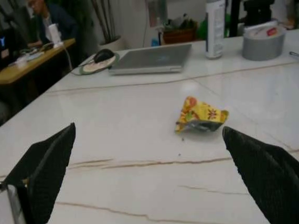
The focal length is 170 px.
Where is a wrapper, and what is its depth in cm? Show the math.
Location: (200, 115)
Edge pixels: (180, 113), (218, 128)
Span in the image = √((218 − 180)² + (128 − 113)²) = 41 px
True span ≈ 8.8 cm
Distance from the camera = focal length × true span / span in the image = 170 × 8.8 / 41 = 36.5 cm
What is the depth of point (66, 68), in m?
2.354
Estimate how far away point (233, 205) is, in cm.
24.9
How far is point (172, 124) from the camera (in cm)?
41.1
